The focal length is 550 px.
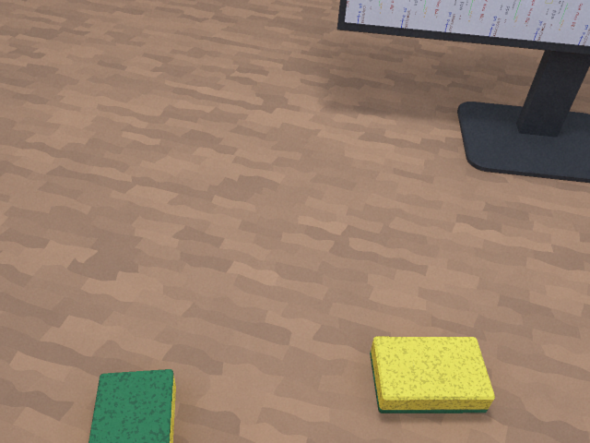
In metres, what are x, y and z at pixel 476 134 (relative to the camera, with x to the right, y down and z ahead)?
(0.263, -0.126, 0.799)

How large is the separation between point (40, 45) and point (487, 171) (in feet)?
2.493

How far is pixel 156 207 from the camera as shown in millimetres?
667

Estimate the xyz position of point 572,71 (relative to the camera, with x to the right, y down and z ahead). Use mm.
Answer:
(369, -199, 734)

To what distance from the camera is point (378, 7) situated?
0.694 meters

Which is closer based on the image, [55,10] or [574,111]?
[574,111]

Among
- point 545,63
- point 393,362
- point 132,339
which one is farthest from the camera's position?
point 545,63

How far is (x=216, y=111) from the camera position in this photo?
826 millimetres

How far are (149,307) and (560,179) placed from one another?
558mm

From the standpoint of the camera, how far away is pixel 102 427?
438 millimetres

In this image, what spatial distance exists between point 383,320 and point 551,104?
0.430 metres

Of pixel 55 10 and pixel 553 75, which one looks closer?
pixel 553 75

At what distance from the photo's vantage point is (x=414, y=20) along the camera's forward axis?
70.0cm

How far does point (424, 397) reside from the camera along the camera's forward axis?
1.554ft

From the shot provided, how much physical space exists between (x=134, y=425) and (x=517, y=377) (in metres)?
0.350

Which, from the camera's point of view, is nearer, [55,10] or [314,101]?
[314,101]

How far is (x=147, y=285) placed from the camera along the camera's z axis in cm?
58.0

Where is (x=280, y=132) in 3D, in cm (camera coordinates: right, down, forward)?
(-2.1, -12.8, 79.5)

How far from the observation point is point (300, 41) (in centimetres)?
100.7

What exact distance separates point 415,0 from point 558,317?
40.9 cm

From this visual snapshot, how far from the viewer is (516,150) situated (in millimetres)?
775

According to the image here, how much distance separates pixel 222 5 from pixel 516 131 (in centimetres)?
62.7

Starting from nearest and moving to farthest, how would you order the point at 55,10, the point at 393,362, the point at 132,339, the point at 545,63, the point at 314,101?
the point at 393,362, the point at 132,339, the point at 545,63, the point at 314,101, the point at 55,10
